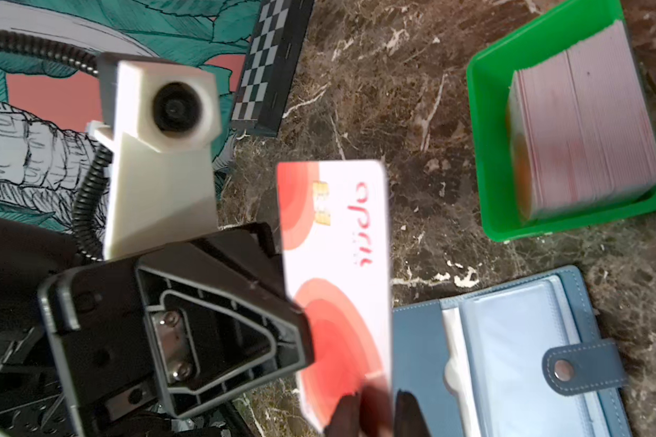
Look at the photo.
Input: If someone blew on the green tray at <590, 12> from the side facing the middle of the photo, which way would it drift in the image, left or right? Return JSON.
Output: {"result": "right"}
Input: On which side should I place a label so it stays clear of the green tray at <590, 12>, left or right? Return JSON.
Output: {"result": "left"}
